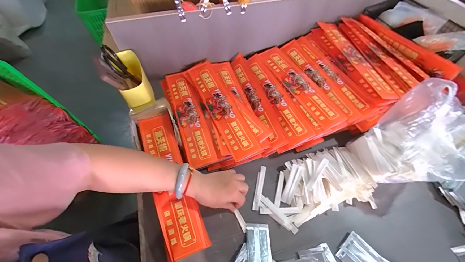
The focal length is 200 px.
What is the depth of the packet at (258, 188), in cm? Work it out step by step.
Edge pixels: (263, 165), (255, 210)
True size: about 10.9 cm
Size in the image = sqrt((263 - 255)^2 + (210 - 165)^2) = 46 px
Depth = focal length * true size / size in the image = 200 * 10.9 / 46 = 47.4 cm
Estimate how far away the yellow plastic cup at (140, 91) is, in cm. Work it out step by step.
Edge pixels: (118, 52), (142, 105)
True size: about 15.9 cm
Size in the image = sqrt((142 - 118)^2 + (105 - 52)^2) = 58 px
Depth = focal length * true size / size in the image = 200 * 15.9 / 58 = 54.8 cm
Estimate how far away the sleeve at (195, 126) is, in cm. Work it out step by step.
Edge pixels: (172, 74), (206, 165)
True size: about 27.7 cm
Size in the image = sqrt((206 - 172)^2 + (165 - 74)^2) = 97 px
Depth = focal length * true size / size in the image = 200 * 27.7 / 97 = 57.1 cm
